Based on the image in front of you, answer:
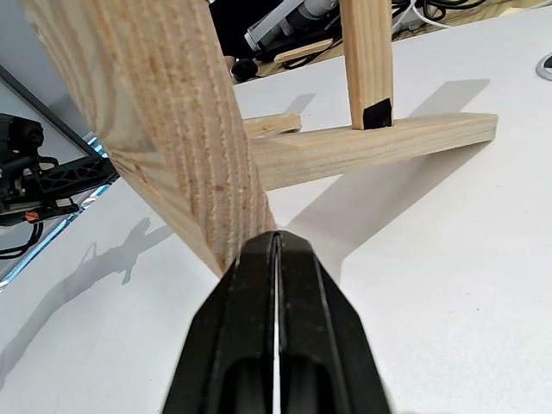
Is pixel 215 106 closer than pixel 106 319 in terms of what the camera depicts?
Yes

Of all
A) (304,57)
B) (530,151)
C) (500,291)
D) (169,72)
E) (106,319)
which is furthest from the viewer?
(304,57)

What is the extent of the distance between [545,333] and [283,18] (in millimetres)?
715

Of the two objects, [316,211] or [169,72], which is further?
[316,211]

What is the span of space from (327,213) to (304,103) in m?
0.24

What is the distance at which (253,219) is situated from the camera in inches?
4.09

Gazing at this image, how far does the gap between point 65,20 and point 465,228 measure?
0.22 metres

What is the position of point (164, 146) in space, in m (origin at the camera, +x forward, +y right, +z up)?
(0.085, -0.036, 0.024)

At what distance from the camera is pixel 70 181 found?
247mm

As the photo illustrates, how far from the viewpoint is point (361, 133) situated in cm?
15.6

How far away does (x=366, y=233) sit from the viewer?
20.5 centimetres

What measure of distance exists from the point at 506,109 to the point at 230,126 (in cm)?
24.2

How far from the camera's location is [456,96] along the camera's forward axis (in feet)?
0.82

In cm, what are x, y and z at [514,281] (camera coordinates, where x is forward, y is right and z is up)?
(14.0, 12.8, -3.2)

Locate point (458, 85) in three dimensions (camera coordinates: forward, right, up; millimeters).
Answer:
(257, 179, 133)

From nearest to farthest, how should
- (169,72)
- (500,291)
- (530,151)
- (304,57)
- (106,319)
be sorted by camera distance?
1. (169,72)
2. (500,291)
3. (530,151)
4. (106,319)
5. (304,57)

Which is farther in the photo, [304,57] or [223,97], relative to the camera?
[304,57]

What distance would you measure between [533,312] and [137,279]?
362 mm

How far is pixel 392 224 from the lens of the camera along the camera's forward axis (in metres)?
0.20

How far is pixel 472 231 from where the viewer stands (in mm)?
167

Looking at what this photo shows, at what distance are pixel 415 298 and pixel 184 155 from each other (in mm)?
153

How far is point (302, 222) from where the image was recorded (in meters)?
0.24

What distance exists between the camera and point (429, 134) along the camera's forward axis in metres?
0.17
